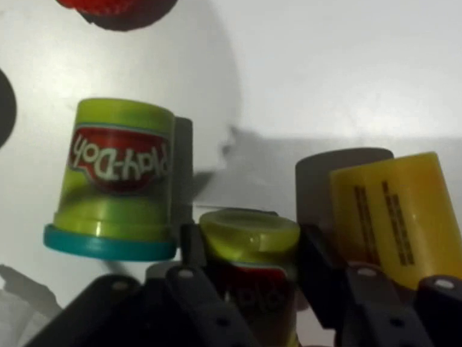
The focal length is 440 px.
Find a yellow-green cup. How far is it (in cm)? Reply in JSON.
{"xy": [110, 224], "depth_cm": 15.0}
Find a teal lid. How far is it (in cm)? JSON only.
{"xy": [108, 248], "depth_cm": 14.9}
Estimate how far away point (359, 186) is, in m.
0.160
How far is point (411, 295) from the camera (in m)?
0.132
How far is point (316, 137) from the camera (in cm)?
18.7
